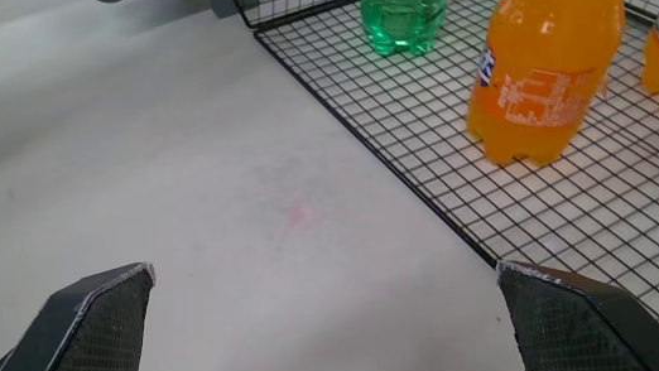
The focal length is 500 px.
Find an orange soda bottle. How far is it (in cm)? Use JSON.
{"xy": [547, 53], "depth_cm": 23.4}
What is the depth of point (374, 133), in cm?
31.6
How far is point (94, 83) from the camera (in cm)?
37.1
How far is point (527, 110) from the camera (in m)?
0.257
